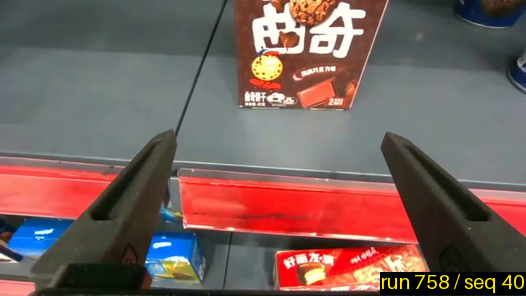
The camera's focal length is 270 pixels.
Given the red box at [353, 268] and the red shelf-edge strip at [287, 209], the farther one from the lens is the red box.
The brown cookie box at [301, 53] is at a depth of 18.6 cm.
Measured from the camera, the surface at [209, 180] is 18.6 cm away.
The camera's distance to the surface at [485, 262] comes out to 6.5 cm.
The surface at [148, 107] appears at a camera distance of 22.3 cm.
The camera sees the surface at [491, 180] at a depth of 18.4 cm.
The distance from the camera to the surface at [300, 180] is 18.3 cm.
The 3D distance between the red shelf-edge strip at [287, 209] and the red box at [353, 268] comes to 33.9 cm.
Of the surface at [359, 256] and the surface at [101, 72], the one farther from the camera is the surface at [359, 256].
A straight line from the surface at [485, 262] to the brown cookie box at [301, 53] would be 15.5 cm long.
